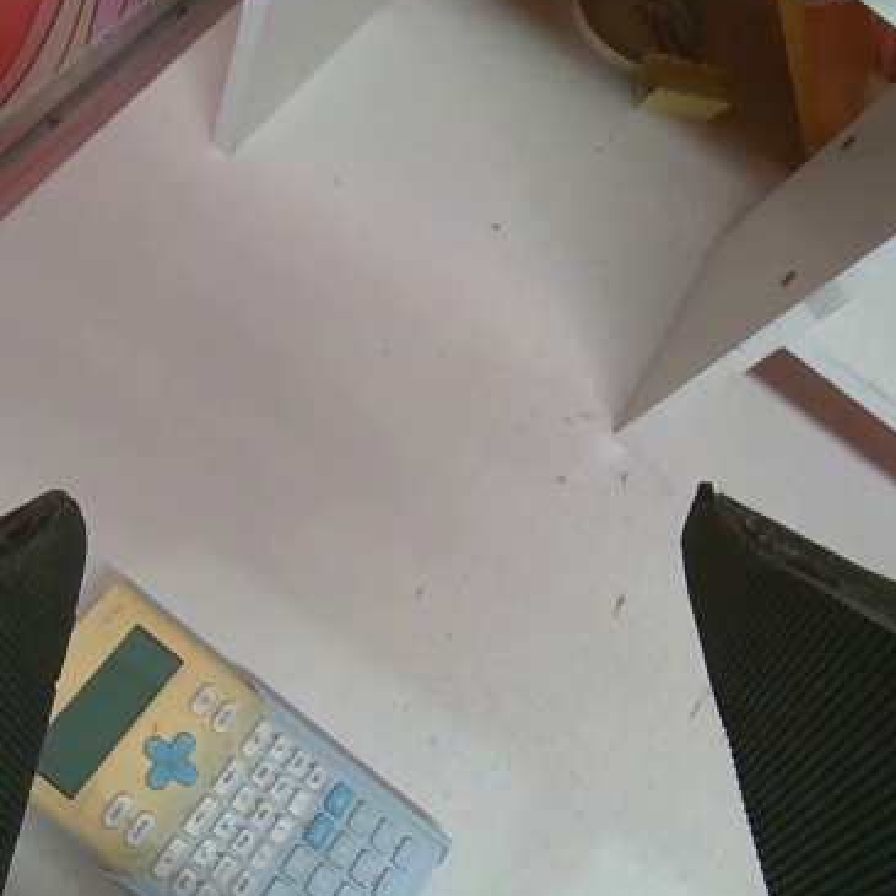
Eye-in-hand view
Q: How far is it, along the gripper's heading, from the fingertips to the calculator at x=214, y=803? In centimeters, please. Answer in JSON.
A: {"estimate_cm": 2.4}
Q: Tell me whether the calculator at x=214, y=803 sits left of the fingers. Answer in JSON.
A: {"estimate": true}
